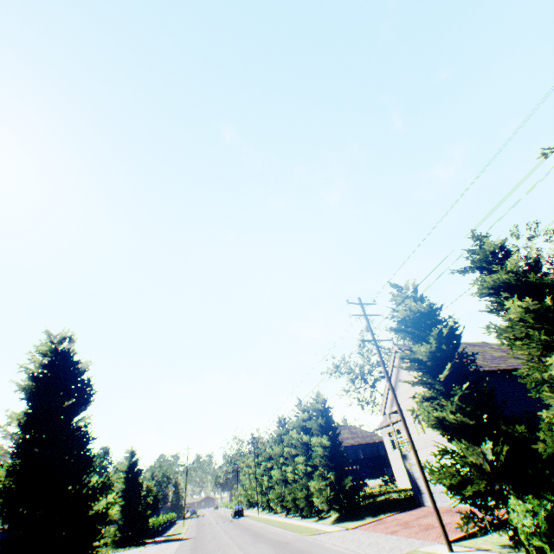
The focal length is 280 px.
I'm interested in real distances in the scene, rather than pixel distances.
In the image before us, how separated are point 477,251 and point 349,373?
42.5 m

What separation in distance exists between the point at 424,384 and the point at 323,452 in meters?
17.0

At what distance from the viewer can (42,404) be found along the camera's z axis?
18.1 metres

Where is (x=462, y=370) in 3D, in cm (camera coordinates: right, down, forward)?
(908, 455, 1355)

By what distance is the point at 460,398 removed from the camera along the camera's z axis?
1302 centimetres

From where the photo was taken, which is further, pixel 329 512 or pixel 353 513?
pixel 329 512

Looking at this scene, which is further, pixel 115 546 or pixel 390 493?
pixel 115 546

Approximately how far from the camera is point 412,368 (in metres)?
14.8

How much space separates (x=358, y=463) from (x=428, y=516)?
1667 inches

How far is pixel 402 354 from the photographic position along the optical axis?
50.9 feet

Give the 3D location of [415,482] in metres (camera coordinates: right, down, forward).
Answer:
(11.08, 16.50, 22.23)

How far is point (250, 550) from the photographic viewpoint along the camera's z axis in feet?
59.0

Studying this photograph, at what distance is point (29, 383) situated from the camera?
18766 mm

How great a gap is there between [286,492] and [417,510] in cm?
1836

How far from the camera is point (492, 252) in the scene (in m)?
11.9

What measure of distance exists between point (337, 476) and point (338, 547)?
1107 centimetres

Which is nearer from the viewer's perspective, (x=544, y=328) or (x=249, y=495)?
(x=544, y=328)

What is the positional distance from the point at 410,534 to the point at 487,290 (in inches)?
558

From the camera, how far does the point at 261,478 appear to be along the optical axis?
2023 inches

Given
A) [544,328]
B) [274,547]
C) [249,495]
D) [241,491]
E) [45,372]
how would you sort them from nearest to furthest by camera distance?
[544,328] → [274,547] → [45,372] → [249,495] → [241,491]

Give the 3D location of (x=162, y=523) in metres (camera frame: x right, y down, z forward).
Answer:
(-17.55, 37.67, 42.38)

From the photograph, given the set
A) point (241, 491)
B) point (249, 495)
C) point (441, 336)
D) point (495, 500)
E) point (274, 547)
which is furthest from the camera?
point (241, 491)

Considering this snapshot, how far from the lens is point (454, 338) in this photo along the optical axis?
1455 centimetres
